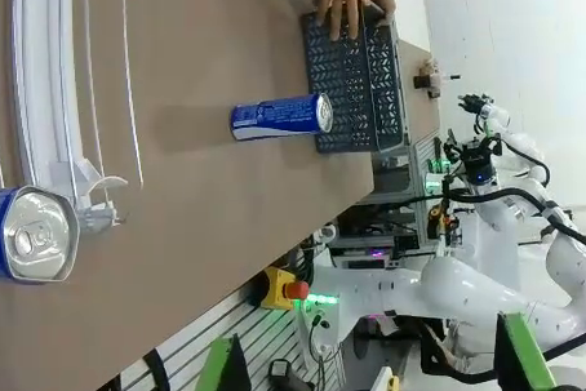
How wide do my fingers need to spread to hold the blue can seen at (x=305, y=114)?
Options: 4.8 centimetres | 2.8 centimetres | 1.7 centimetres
4.8 centimetres
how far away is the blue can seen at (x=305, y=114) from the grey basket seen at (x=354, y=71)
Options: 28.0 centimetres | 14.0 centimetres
28.0 centimetres
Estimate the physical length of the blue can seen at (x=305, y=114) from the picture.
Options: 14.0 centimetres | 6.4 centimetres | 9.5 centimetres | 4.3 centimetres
14.0 centimetres
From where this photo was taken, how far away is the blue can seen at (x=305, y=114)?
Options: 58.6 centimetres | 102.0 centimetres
58.6 centimetres
